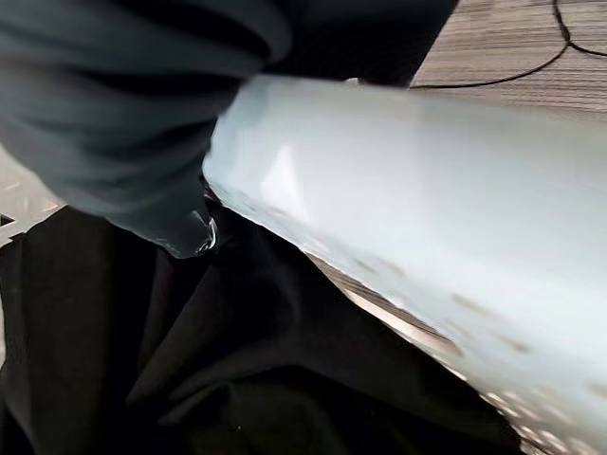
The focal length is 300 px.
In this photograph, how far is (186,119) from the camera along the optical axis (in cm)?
5.5

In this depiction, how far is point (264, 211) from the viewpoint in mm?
70

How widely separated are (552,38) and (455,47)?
0.177 meters

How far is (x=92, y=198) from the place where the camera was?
2.66 inches

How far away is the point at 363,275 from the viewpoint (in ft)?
0.209

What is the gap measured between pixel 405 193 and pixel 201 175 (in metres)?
0.048

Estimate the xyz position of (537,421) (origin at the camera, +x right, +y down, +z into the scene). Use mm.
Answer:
(56, 40, 67)

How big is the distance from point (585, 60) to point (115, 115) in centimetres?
82.4

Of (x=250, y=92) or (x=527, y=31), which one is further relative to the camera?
(x=527, y=31)

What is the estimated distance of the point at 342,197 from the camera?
0.055 m

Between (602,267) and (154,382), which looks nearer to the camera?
(602,267)

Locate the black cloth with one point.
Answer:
[238, 360]

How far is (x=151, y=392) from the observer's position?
0.311 feet

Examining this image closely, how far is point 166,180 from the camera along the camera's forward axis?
6.8 centimetres

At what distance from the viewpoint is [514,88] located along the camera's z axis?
0.583 metres

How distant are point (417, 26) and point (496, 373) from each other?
7.4 centimetres

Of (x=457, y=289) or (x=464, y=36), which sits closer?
(x=457, y=289)

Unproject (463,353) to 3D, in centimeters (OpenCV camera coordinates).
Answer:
(3.7, 2.3, 6.3)
